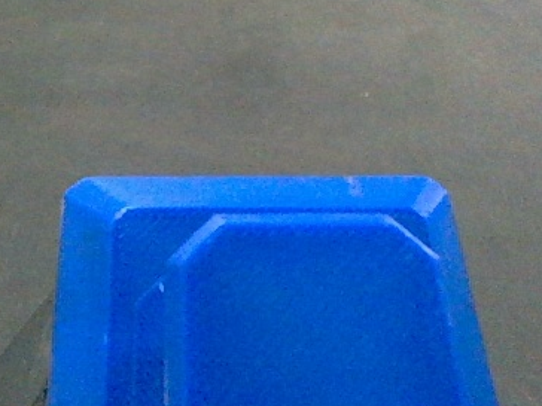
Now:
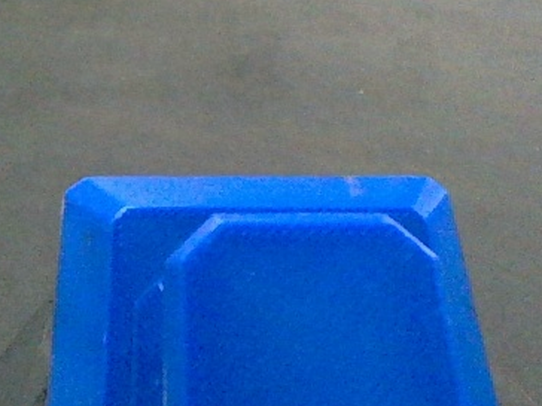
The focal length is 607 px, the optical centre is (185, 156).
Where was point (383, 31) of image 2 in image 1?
[390, 25]
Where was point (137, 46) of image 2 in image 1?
[128, 43]
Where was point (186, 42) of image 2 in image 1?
[180, 37]
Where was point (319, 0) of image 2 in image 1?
out of view
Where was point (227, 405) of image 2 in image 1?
on the gripper
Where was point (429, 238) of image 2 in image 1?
on the gripper
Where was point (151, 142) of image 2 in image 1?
[137, 153]
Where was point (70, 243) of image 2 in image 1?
on the gripper
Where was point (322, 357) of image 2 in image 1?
on the gripper
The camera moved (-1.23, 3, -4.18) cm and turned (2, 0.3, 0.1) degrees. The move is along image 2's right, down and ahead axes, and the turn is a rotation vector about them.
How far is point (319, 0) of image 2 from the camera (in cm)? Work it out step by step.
In image 1: out of view, so can't triangulate
Depth ≈ 98.3 cm
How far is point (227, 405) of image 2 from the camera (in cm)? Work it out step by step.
In image 1: it moves with the camera, so can't triangulate
Depth ≈ 6.0 cm
